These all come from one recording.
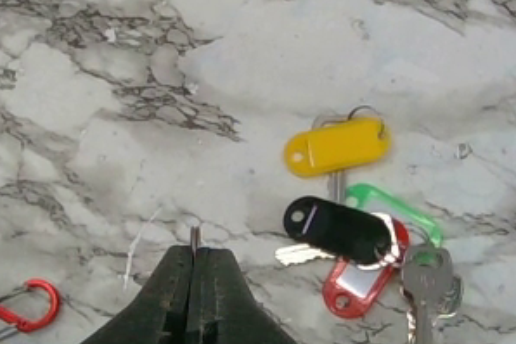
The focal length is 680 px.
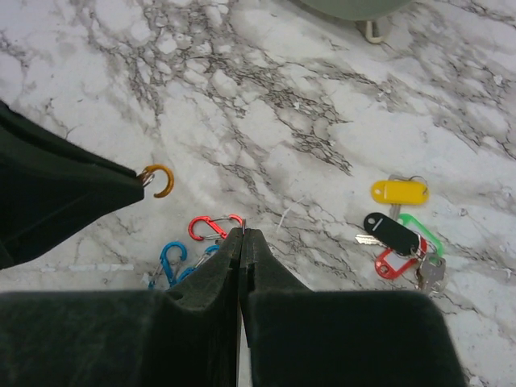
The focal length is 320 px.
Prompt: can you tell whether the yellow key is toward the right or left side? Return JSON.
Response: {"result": "right"}

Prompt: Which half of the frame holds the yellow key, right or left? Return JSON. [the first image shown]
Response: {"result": "right"}

